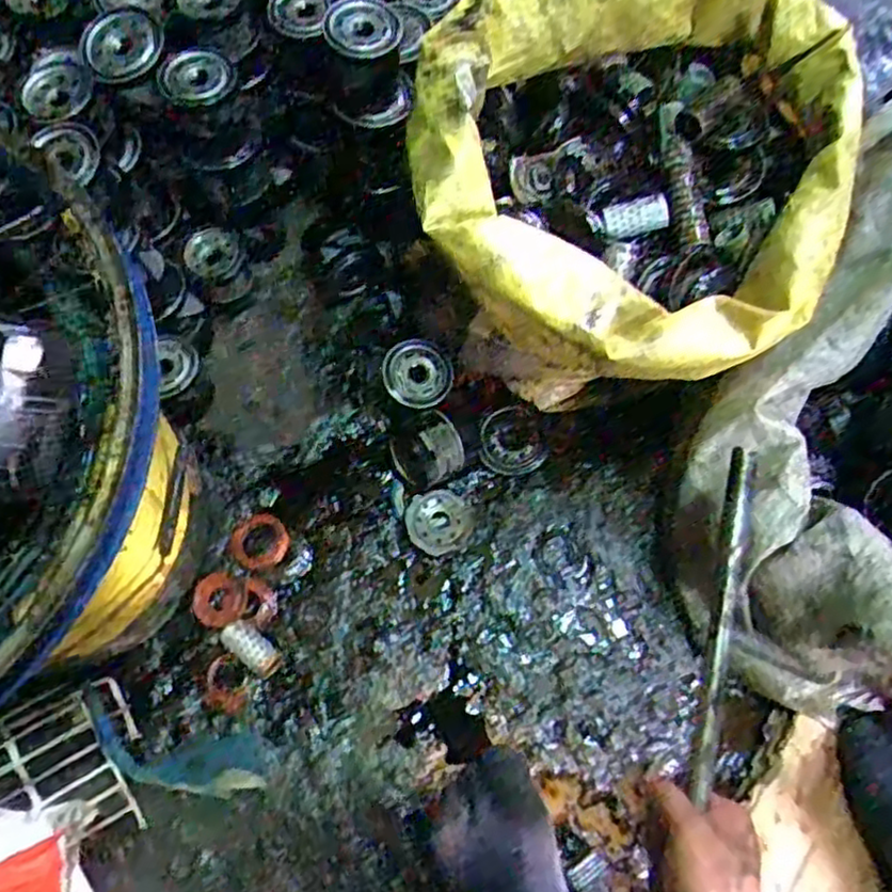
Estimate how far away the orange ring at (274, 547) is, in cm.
75.3
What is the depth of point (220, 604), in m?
0.720
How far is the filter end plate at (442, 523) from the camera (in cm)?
73.2
